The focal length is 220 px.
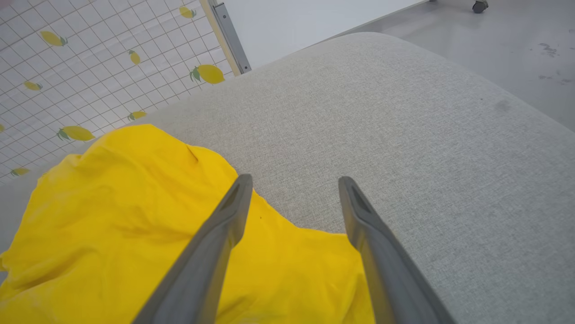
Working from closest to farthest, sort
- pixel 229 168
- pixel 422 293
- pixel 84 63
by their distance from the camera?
pixel 422 293 → pixel 229 168 → pixel 84 63

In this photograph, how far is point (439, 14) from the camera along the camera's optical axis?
1.157 m

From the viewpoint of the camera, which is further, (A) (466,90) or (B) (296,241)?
(A) (466,90)

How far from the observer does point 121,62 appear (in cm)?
74.9

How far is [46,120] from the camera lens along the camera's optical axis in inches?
30.93

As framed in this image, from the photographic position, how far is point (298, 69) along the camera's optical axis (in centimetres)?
37.6

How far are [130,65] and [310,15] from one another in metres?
0.767

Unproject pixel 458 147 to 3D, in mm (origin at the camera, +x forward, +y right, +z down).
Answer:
(211, 164, -13)

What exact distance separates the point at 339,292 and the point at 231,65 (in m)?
0.893

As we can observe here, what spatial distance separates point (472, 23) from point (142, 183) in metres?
1.482

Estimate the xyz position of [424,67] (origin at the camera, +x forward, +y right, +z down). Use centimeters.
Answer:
(30.2, 18.8, -12.8)

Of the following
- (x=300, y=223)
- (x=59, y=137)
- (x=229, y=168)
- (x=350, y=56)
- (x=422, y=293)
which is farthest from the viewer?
(x=59, y=137)

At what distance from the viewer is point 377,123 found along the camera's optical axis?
249 millimetres

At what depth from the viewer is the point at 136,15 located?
67.8cm

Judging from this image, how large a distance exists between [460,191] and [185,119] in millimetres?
363

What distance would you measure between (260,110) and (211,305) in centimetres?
27.2

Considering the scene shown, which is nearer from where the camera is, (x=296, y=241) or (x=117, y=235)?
(x=296, y=241)

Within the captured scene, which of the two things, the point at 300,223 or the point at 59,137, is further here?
the point at 59,137

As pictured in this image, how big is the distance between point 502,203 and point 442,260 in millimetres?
73

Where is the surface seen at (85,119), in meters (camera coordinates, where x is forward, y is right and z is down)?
(0.831, -0.789, -0.159)

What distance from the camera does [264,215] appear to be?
18.1cm

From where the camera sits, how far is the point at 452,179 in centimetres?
19.2

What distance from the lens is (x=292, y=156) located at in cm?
24.2
